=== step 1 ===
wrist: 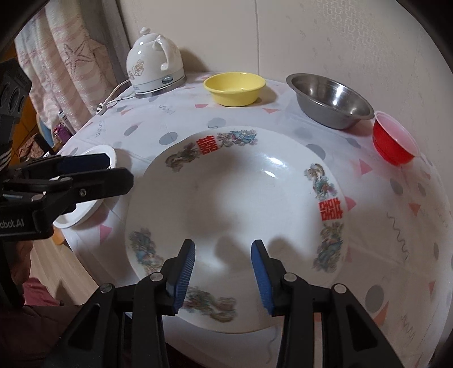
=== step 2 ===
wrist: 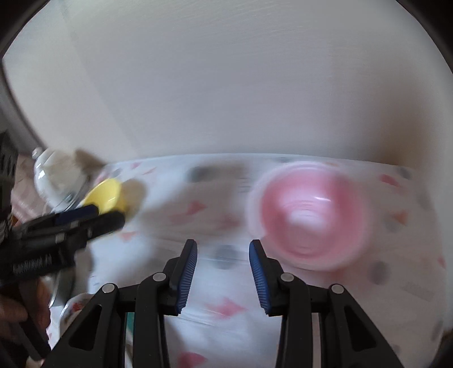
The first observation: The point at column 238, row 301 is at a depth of 109 millimeters.
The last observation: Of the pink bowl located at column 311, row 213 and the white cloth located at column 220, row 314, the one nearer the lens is the white cloth.
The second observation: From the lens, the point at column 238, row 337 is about 117 millimeters away.
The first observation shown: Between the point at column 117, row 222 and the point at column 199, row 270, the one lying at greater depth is the point at column 117, row 222.
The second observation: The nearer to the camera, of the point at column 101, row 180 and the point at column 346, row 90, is the point at column 346, row 90.
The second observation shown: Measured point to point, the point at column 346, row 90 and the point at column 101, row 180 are 503 millimeters apart.
